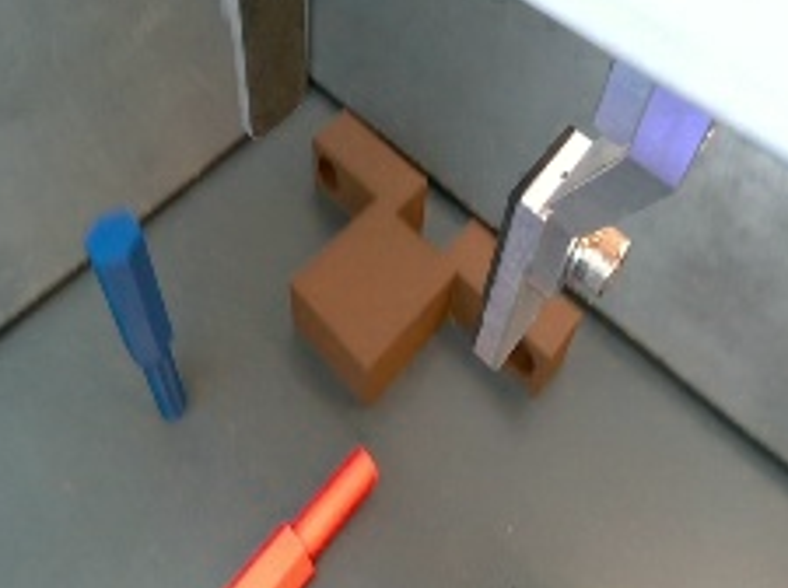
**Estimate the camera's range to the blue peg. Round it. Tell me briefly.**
About 0.21 meters from the camera.

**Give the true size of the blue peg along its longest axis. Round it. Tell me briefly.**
Looks like 0.10 meters.

